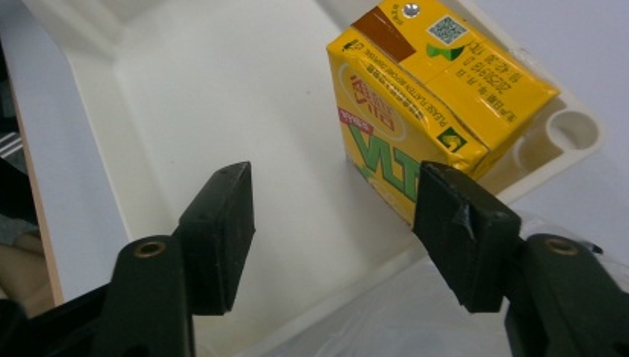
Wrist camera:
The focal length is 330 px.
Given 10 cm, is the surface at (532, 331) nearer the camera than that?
yep
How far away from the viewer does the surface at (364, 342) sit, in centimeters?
about 16.8 cm
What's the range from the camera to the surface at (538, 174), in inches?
about 4.5 in
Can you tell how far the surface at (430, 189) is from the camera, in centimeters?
about 8.4 cm
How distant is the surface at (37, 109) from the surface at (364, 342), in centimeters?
about 31.3 cm
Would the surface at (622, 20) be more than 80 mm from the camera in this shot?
yep
